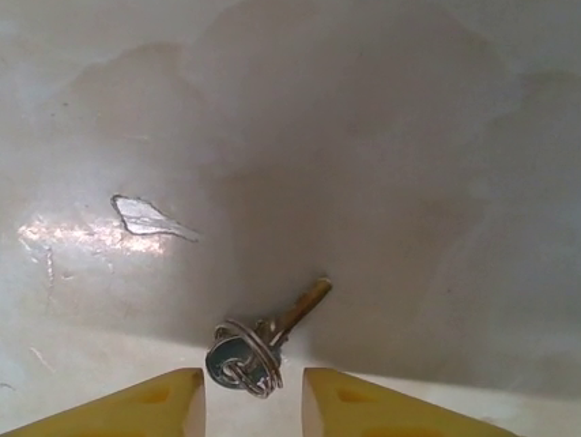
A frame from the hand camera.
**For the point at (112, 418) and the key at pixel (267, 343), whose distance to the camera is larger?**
the key at pixel (267, 343)

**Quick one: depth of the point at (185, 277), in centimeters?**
9.7 cm

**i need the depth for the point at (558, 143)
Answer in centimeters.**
8.2 cm

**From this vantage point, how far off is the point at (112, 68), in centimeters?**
8.2 cm

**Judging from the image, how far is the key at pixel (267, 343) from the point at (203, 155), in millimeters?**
36 mm

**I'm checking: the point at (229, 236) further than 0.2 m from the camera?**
no

